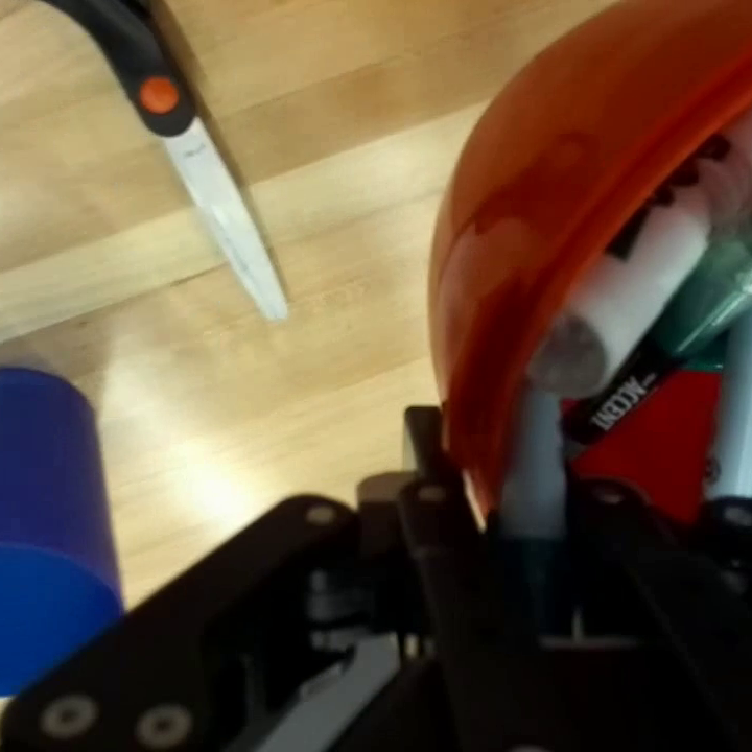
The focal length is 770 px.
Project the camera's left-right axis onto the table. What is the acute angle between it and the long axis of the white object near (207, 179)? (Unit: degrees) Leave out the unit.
73
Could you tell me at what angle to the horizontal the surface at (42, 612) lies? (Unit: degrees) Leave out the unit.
81
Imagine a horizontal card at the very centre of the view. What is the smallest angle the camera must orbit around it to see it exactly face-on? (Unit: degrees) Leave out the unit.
43
